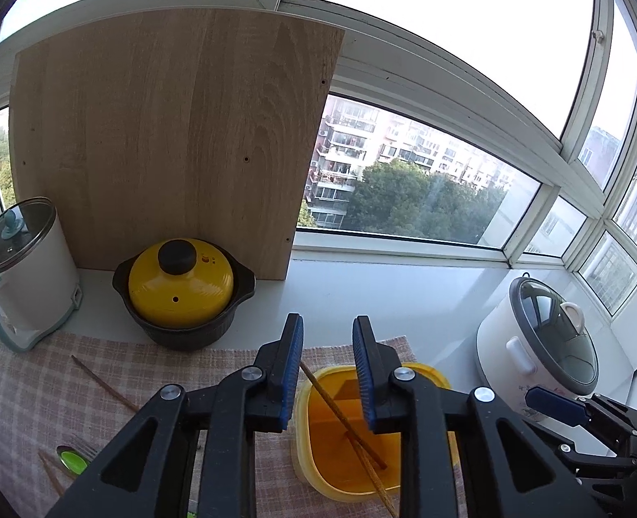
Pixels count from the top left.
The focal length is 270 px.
How far back from the lens is the flowered rice cooker at (546, 341) (metres)? Return JSON.
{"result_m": 0.284}
How far back from the lens is the yellow lid at (180, 289) (metres)? Return JSON.
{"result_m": 0.281}
How far back from the lens is the leaning wooden board at (165, 146) (metres)? Return JSON.
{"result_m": 0.293}
How far back from the lens is the spot at pixel (307, 478) (metres)? Return JSON.
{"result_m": 0.140}
